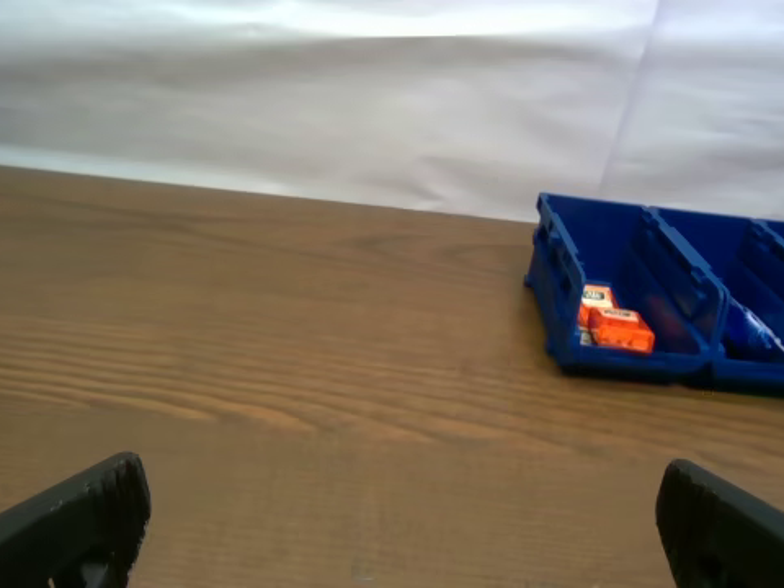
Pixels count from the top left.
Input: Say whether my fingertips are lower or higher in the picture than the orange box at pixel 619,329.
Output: In the picture, the fingertips appear lower than the orange box at pixel 619,329.
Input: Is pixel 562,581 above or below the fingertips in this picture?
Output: In the picture, pixel 562,581 is below the fingertips.
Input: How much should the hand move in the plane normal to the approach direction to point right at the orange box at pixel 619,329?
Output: You'd move 14.4 centimetres right and 11.3 centimetres down.
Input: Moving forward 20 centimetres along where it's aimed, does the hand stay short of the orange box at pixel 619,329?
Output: yes
